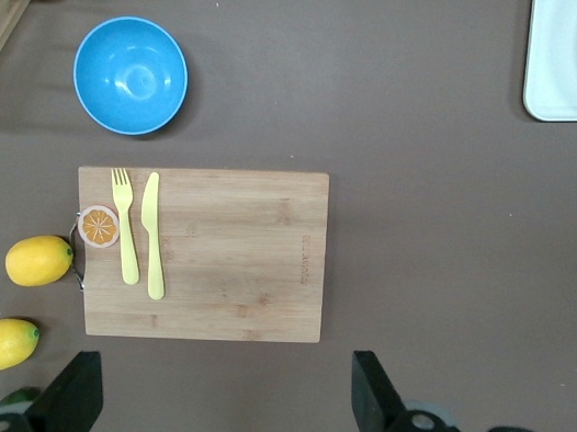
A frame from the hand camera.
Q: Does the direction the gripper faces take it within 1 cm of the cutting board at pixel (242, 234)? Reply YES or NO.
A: NO.
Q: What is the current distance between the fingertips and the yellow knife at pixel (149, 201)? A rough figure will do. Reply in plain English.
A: Roughly 42 cm.
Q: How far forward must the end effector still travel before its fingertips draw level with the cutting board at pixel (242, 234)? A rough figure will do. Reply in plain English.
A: Still 41 cm.
